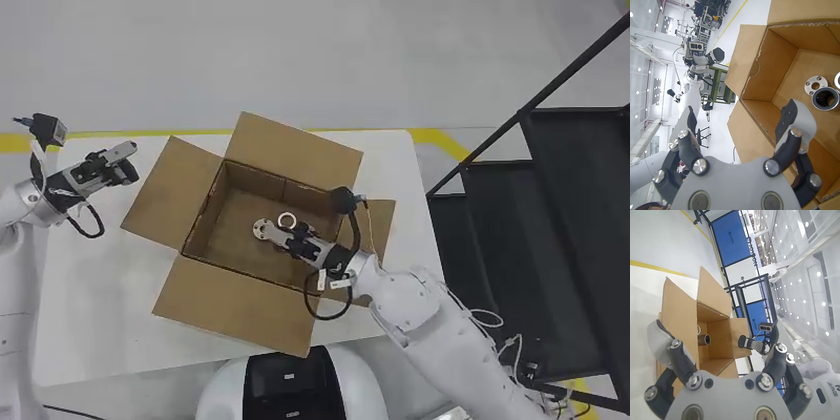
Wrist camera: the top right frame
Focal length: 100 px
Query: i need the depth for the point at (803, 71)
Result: Approx. 27.1 cm
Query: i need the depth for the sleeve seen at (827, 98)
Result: Approx. 20.4 cm
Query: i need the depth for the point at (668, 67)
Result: Approx. 545.7 cm
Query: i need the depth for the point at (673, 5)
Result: Approx. 451.8 cm
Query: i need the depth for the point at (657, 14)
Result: Approx. 441.0 cm
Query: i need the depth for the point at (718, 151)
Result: Approx. 248.2 cm
